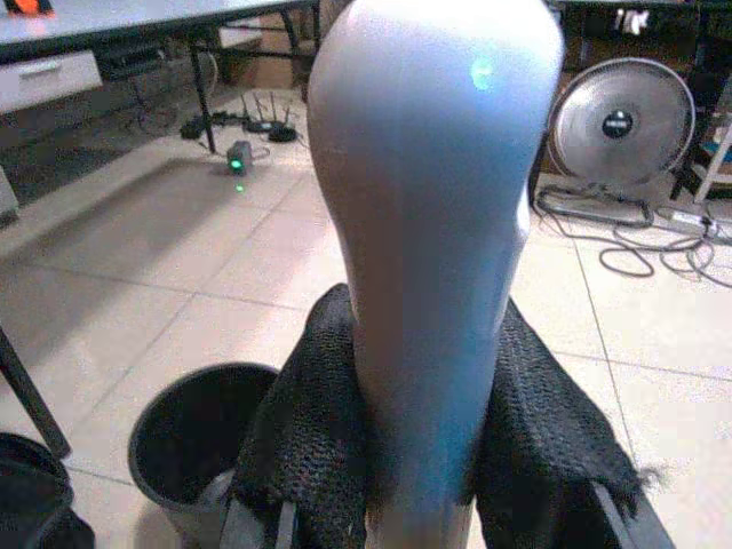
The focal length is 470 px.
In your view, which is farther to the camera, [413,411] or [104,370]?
[104,370]

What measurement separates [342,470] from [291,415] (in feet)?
0.038

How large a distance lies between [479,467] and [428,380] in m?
0.016

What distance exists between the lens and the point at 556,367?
7.2 centimetres

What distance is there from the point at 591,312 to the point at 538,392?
1.284 metres

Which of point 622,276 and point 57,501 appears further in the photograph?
point 622,276

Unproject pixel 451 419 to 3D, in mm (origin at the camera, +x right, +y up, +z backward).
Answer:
(10, -19, -61)

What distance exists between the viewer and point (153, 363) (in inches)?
41.15

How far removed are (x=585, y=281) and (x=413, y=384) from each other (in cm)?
140.7

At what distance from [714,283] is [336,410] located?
1624mm

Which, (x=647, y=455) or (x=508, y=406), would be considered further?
(x=647, y=455)

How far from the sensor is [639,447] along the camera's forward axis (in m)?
0.896

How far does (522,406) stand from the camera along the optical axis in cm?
6.1

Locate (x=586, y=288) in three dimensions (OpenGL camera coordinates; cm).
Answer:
(60.2, -3.5, -130.3)

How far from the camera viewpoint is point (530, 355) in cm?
6.9

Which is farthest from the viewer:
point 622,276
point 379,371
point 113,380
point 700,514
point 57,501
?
point 622,276

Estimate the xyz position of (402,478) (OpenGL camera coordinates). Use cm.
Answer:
(0.4, -2.9, -6.6)

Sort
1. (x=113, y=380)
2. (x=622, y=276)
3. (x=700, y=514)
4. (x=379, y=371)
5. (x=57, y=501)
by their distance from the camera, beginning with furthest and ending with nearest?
1. (x=622, y=276)
2. (x=113, y=380)
3. (x=700, y=514)
4. (x=57, y=501)
5. (x=379, y=371)

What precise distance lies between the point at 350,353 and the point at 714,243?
73.64 inches

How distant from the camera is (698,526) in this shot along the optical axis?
78.4 cm

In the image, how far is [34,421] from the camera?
0.807 metres

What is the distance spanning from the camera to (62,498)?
1.889ft

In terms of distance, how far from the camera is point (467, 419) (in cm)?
6.1
